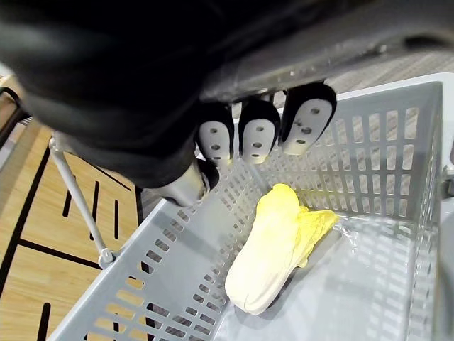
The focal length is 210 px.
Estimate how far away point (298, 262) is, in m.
0.274
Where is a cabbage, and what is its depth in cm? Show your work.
Position in the image: (277, 248)
Opposite edges: (231, 301), (302, 205)
Apparent span = sqrt((302 - 231)^2 + (301 - 205)^2) = 119 px
Actual span: about 16.5 cm
Depth = focal length * actual span / apparent span = 210 * 16.5 / 119 = 29.1 cm
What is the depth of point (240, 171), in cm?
31.9
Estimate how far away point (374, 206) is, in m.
0.264
